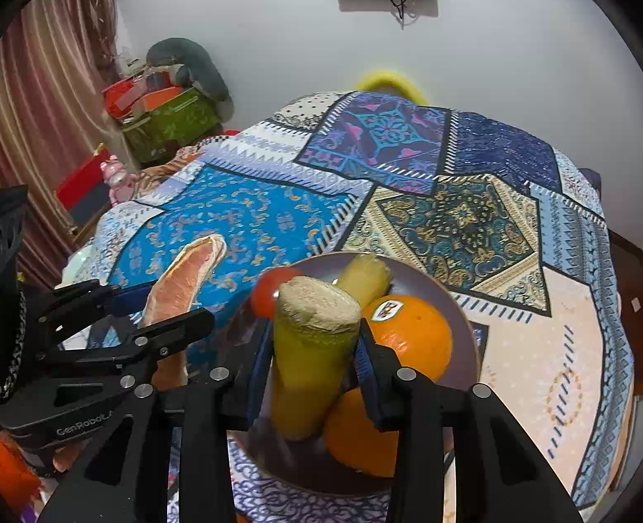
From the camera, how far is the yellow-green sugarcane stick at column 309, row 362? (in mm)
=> In camera coordinates, the yellow-green sugarcane stick at column 309, row 362 has a depth of 94 mm.
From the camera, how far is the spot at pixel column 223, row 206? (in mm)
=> In camera coordinates, the spot at pixel column 223, row 206 has a depth of 301 mm.
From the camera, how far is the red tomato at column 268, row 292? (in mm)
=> In camera coordinates, the red tomato at column 268, row 292 has a depth of 179 mm.
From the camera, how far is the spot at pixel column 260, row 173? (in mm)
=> In camera coordinates, the spot at pixel column 260, row 173 has a depth of 352 mm.
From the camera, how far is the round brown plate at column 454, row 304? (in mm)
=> In camera coordinates, the round brown plate at column 454, row 304 has a depth of 184 mm.
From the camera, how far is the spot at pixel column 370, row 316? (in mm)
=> In camera coordinates, the spot at pixel column 370, row 316 has a depth of 146 mm.
